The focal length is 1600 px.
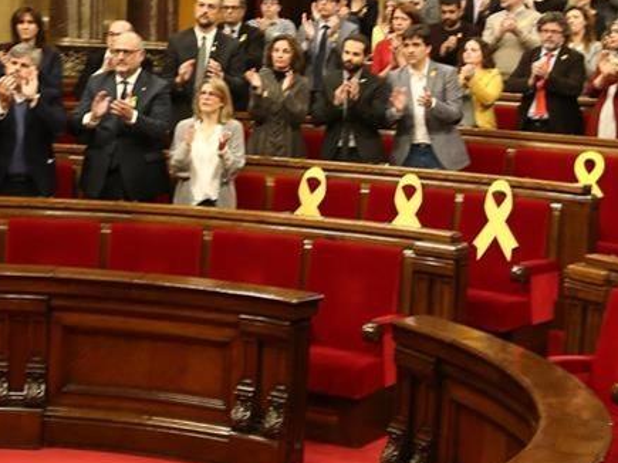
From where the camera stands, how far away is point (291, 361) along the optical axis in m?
5.58

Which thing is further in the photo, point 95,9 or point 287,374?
point 95,9

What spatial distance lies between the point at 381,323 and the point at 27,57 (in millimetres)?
2383

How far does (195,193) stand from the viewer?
22.9ft

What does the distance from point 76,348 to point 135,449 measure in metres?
0.43

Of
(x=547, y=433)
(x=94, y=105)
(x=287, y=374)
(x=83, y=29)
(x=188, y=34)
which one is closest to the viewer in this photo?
(x=547, y=433)

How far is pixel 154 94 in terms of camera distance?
23.6 feet

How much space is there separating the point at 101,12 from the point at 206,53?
1995 mm

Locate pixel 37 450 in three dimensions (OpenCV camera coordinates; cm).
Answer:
(-98, 80, 579)

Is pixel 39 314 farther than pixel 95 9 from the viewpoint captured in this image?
No

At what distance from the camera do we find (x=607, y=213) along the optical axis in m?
8.12

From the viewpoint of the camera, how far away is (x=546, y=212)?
7.21 metres

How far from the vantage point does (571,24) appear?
9.21 m

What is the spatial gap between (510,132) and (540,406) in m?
4.80

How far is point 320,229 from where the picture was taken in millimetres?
6378

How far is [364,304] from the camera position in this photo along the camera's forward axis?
6292 millimetres

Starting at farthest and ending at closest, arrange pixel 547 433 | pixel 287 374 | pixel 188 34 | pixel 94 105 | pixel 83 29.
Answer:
pixel 83 29 → pixel 188 34 → pixel 94 105 → pixel 287 374 → pixel 547 433

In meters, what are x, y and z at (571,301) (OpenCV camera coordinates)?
(0.95, 0.25, 5.80)

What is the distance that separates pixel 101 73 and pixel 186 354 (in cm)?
197

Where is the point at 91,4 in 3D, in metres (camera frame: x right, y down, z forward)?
(-1.38, -1.43, 10.09)

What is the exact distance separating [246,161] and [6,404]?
2288mm

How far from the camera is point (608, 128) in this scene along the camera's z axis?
8.98 meters

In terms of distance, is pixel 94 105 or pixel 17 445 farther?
pixel 94 105
